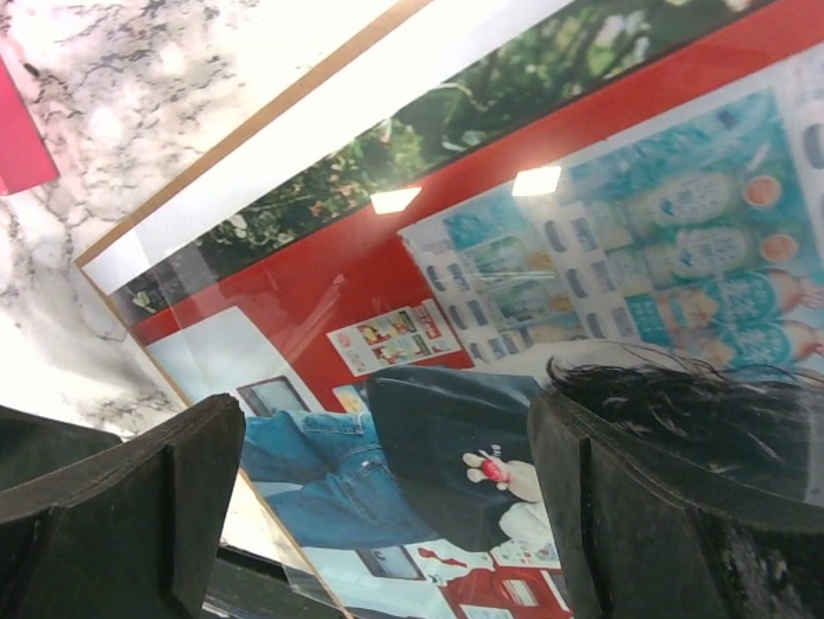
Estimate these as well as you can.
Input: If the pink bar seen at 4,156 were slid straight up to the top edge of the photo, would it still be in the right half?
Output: No
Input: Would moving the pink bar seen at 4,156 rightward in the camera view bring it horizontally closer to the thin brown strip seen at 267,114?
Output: Yes
